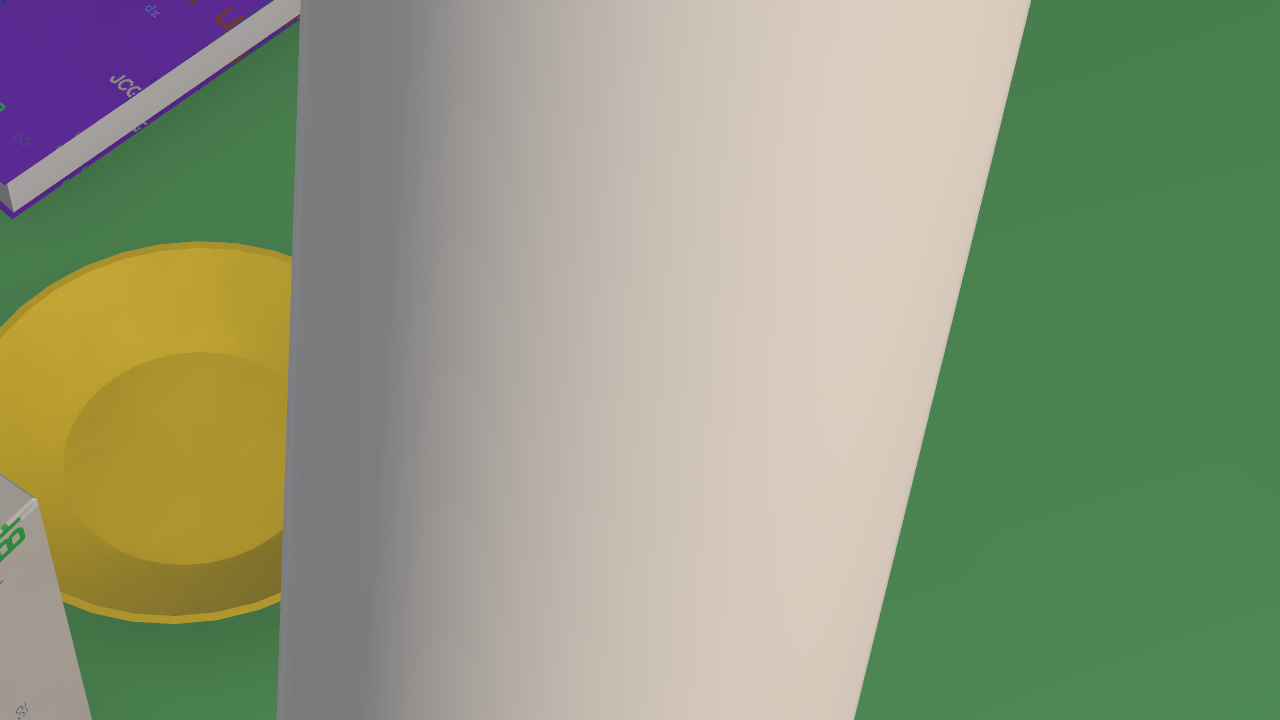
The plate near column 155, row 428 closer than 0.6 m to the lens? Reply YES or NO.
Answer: NO
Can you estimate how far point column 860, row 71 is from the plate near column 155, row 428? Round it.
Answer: 0.74 m
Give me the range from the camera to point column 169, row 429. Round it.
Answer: 1.02 m
